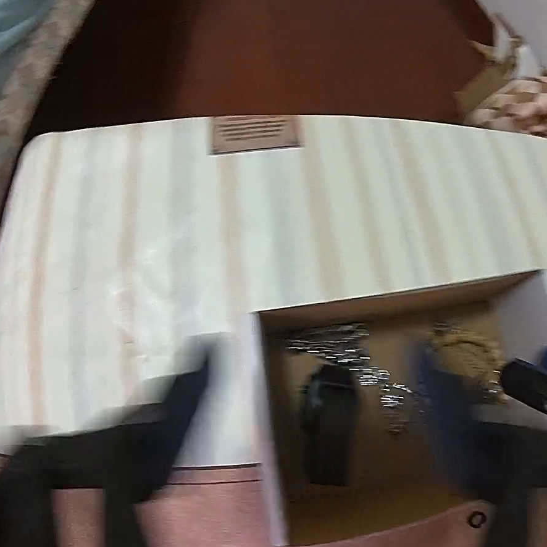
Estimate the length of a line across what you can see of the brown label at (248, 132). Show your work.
Real size ≈ 7.1 cm
Opposite edges: (212, 135), (298, 129)
Size in the image = sqrt((298 - 212)^2 + (135 - 129)^2) = 86 px
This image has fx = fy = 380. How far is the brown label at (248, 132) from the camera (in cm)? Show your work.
Distance from the camera = focal length * real size / size in the image = 380 * 7.1 / 86 = 31.4 cm
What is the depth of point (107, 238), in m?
0.257
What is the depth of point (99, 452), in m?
0.064
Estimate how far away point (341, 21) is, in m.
1.049
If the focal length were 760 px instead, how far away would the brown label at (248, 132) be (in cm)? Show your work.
Distance from the camera = focal length * real size / size in the image = 760 * 7.1 / 86 = 62.7 cm
